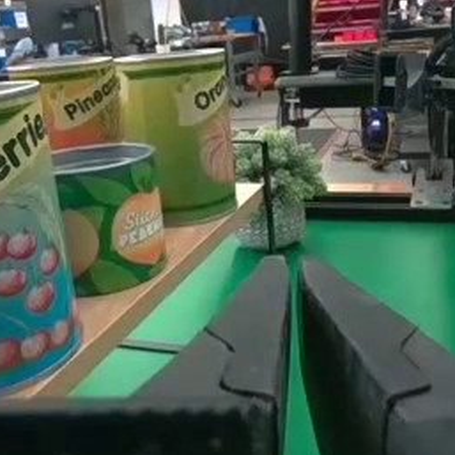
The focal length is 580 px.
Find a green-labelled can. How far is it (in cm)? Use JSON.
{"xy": [174, 84], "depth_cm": 32.6}
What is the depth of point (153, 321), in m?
0.55
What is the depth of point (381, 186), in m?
0.88
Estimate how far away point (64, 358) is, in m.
0.22
